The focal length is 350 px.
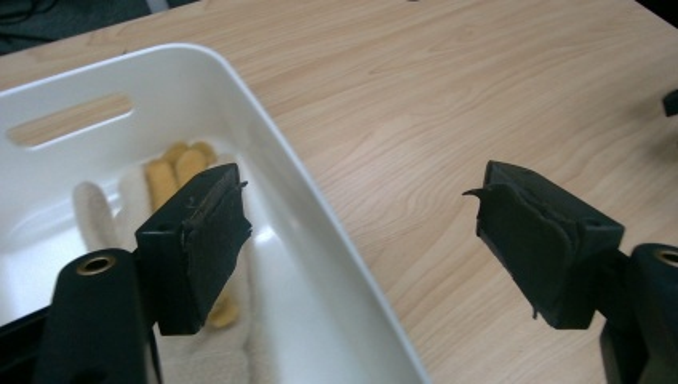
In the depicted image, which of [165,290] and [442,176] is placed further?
[442,176]

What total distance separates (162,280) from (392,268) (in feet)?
0.662

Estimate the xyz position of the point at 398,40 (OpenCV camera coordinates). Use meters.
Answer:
(0.068, -0.166, 0.382)

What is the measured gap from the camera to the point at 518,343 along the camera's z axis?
0.234 m

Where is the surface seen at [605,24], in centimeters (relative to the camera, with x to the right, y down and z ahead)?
(34.2, -21.2, 43.8)

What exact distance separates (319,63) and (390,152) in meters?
0.127

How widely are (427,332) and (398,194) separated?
0.106m

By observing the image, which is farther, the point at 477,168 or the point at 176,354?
the point at 477,168

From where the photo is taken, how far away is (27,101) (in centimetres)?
20.0

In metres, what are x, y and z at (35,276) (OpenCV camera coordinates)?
(-0.198, 0.056, 0.226)

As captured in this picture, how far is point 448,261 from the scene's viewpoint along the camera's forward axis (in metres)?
0.259

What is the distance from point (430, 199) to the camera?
0.931ft

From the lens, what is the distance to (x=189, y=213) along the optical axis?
7.4 centimetres

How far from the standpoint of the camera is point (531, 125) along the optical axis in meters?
0.336

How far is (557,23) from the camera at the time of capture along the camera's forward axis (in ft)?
1.411

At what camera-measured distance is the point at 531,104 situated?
1.155ft

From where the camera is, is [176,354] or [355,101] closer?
[176,354]

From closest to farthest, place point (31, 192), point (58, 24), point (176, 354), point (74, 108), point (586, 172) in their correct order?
point (176, 354) < point (31, 192) < point (74, 108) < point (586, 172) < point (58, 24)

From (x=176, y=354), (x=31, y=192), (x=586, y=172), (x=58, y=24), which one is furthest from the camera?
(x=58, y=24)

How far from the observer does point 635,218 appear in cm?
29.3

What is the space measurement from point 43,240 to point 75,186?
0.042 metres

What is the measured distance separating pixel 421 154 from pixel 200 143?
18.7 cm

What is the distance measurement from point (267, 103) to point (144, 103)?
0.108 meters
